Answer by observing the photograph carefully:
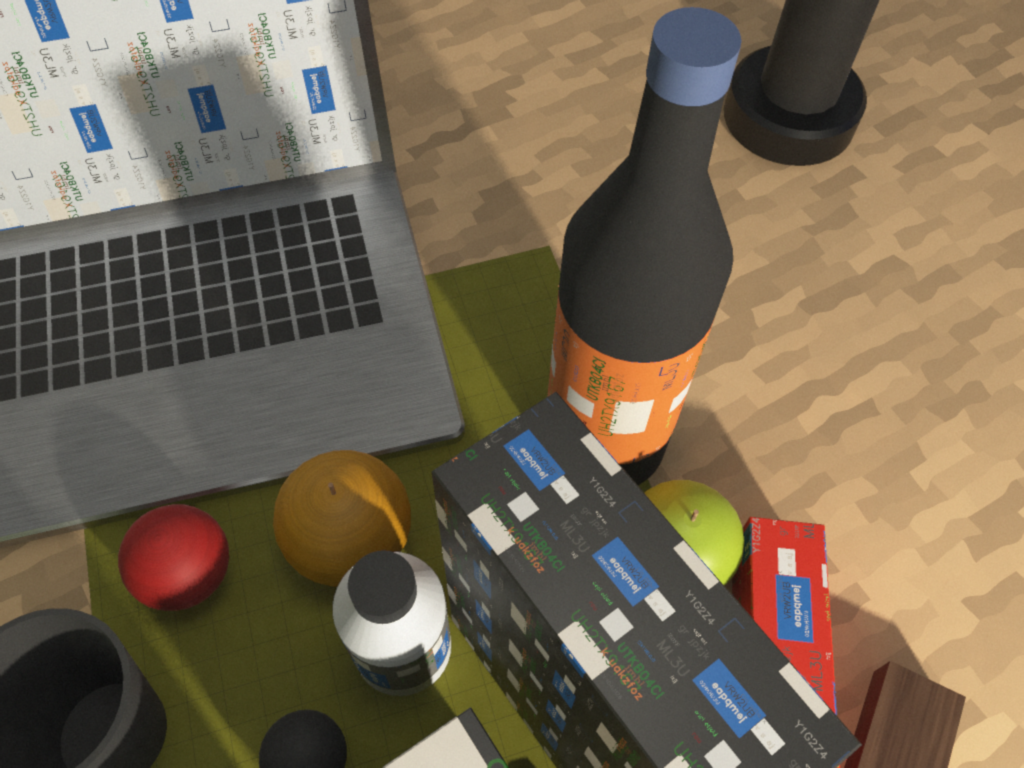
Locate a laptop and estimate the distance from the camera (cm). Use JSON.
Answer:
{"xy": [200, 257], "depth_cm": 62.3}

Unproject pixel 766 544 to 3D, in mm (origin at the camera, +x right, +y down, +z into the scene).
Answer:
(135, 85, 494)

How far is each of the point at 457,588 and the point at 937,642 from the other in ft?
0.91

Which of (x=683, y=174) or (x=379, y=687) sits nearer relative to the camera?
(x=683, y=174)

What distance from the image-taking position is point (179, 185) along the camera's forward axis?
24.91 inches

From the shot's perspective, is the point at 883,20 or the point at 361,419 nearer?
the point at 361,419

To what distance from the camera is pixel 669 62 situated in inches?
12.23

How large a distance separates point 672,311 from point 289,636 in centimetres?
28.1

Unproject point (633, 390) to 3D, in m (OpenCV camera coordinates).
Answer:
(0.059, 0.003, 0.449)

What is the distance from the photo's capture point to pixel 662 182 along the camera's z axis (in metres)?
0.36

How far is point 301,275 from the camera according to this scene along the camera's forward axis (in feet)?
2.02

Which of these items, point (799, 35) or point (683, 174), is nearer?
point (683, 174)

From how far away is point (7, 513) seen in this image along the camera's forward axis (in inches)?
20.91

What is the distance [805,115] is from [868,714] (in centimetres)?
41.1

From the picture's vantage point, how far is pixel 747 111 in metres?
0.67

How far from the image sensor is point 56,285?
24.00 inches

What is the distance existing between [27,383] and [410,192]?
0.28m

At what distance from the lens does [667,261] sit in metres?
0.38
